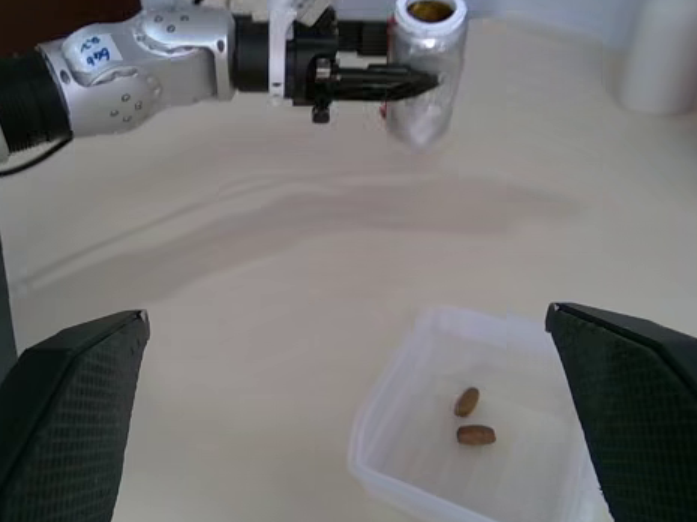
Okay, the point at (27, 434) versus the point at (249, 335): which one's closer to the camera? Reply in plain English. The nearer to the camera, of the point at (27, 434) and the point at (249, 335), is the point at (27, 434).
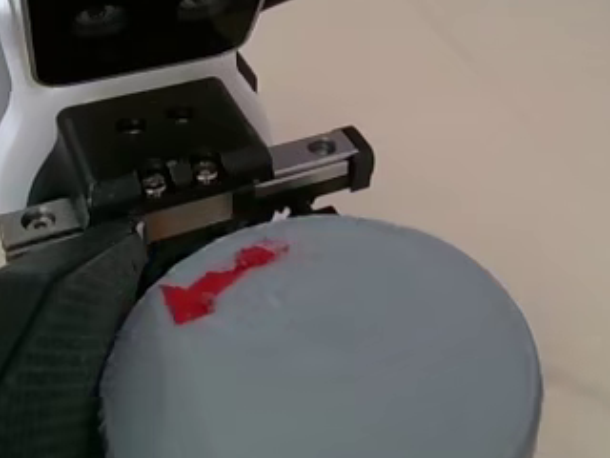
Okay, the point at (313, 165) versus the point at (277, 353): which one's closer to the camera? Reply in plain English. The nearer to the camera, of the point at (313, 165) and the point at (277, 353), is the point at (277, 353).
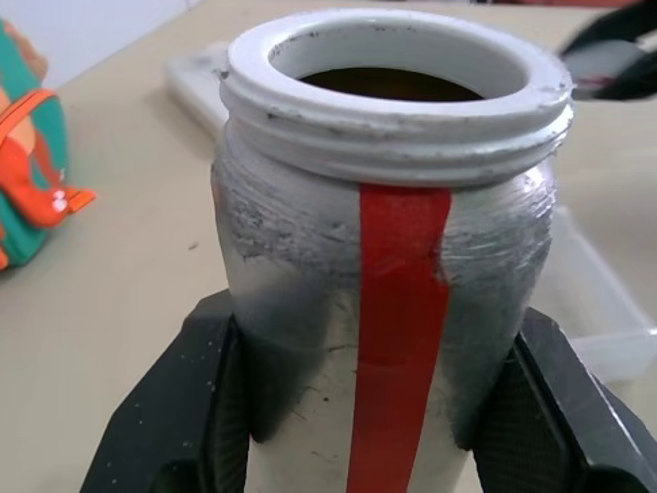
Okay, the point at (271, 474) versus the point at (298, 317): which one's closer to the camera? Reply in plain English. The nearer to the camera, of the point at (271, 474) and the point at (298, 317), is the point at (298, 317).
